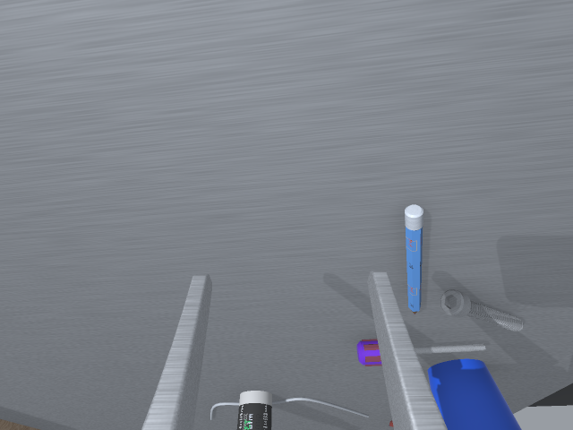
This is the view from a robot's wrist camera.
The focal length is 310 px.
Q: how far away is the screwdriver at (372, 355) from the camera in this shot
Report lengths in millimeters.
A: Depth: 284 mm.
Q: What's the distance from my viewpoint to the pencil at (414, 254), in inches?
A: The camera is 7.3 in from the pencil at (414, 254).
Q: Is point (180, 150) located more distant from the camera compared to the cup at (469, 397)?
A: Nope
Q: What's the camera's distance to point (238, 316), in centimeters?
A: It's 26.3 cm away.
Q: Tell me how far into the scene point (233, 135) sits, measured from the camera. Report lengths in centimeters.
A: Somewhere near 13.5 cm.
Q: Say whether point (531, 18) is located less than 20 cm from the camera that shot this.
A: Yep
